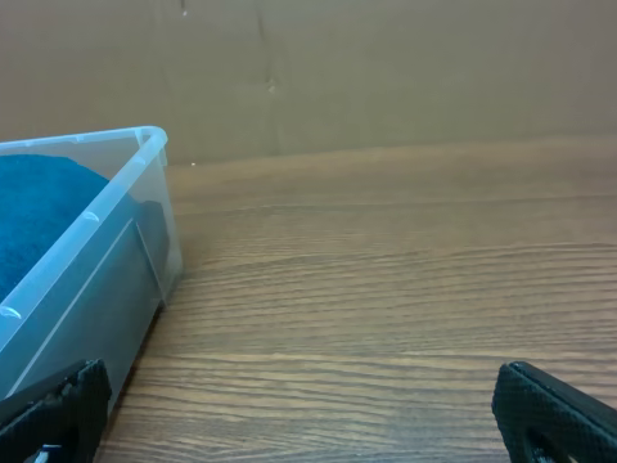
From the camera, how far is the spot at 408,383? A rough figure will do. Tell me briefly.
The distance between the lens and the spot at 408,383 is 28 cm.
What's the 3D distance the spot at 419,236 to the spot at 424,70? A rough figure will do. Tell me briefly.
The distance of the spot at 419,236 from the spot at 424,70 is about 27 cm.
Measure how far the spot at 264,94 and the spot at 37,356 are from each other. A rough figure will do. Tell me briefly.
The distance from the spot at 264,94 to the spot at 37,356 is 47 cm.
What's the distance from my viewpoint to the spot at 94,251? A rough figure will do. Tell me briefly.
Seen from the camera, the spot at 94,251 lies at a depth of 26 cm.
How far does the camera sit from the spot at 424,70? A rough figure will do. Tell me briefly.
The camera is separated from the spot at 424,70 by 56 cm.
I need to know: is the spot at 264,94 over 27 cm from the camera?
Yep
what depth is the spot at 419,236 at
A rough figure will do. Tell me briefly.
The estimated depth of the spot at 419,236 from the camera is 42 cm.
